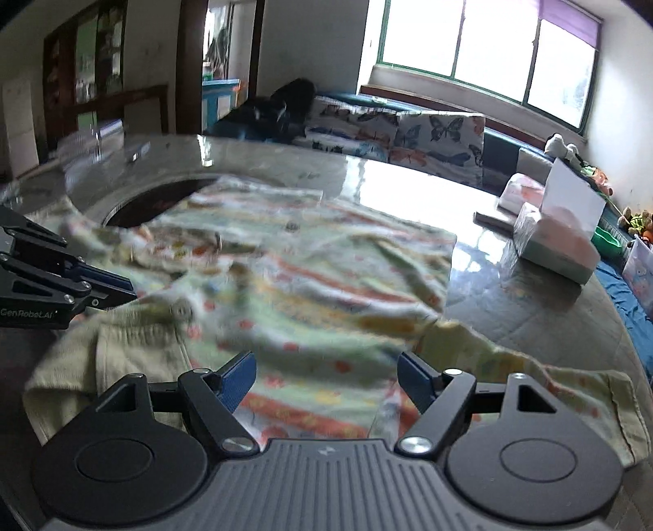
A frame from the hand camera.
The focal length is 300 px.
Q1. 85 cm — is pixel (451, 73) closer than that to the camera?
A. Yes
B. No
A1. B. No

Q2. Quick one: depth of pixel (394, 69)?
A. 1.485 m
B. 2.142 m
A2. B. 2.142 m

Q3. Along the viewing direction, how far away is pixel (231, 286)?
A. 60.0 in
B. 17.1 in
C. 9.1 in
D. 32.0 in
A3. C. 9.1 in

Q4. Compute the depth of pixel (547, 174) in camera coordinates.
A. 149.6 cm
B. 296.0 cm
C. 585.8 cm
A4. A. 149.6 cm

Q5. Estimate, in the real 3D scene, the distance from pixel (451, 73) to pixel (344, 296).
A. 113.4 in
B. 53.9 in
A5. A. 113.4 in

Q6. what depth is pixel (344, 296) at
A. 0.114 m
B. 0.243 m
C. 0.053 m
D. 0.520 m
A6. B. 0.243 m

